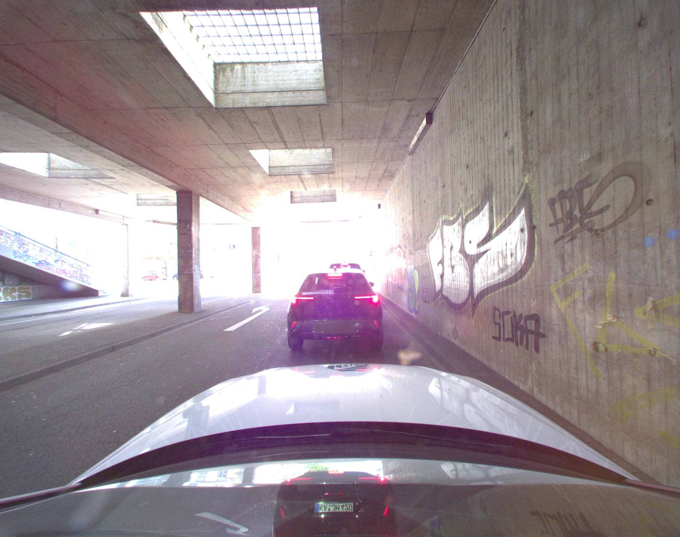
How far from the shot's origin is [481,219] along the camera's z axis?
3.76 m

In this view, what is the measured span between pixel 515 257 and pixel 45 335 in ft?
33.0

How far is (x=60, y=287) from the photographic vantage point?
1491 centimetres

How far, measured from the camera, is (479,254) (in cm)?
381

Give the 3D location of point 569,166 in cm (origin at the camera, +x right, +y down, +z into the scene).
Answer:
(202, -89, 230)

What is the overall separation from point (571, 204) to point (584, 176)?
0.24 metres

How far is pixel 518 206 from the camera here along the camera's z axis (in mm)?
2934

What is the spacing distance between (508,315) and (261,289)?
14.4 m

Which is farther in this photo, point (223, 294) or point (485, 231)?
point (223, 294)

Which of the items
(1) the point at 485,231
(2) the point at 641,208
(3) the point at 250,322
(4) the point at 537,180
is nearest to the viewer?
(2) the point at 641,208

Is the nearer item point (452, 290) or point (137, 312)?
point (452, 290)

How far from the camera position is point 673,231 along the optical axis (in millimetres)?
1587

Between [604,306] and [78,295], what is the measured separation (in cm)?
2287

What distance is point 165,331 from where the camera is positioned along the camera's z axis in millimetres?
6306

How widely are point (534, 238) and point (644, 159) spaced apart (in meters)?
1.08

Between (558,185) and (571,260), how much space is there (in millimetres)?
727

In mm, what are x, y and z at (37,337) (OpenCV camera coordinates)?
(-7357, 1672, 6095)

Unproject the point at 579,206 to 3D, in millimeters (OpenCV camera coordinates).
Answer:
(2029, -515, 2198)

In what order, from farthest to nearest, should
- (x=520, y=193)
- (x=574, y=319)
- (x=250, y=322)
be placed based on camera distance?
(x=250, y=322)
(x=520, y=193)
(x=574, y=319)

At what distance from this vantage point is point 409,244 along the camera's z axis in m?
7.78

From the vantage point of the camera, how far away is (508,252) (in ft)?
10.3

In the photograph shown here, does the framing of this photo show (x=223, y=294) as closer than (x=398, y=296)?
No

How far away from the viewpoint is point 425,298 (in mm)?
6338
